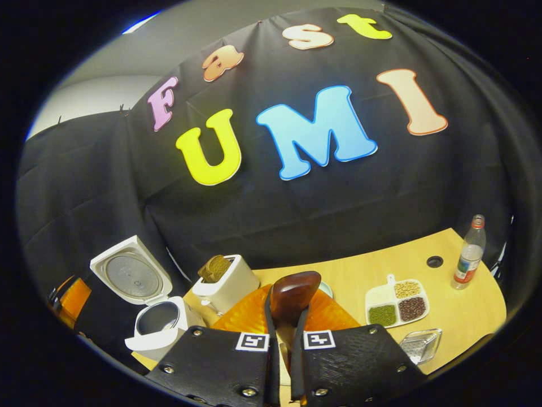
So how far away from us is the dark wooden spoon at (291, 292) in this picture in m? Just the number. Answer: 0.088
What's the distance between the white toaster at (225, 283) and the dark wooden spoon at (291, 292) in m? Just the number. Answer: 0.405
How far does the camera sit from the white toaster at (225, 283) in m? Just the number. Answer: 0.425
Depth reading at the spot at (232, 208) in m? Just the number. Answer: 0.694
Please tell me the depth of the spot at (145, 234) as seen from the camera. Use m. Just the number. Answer: 0.807
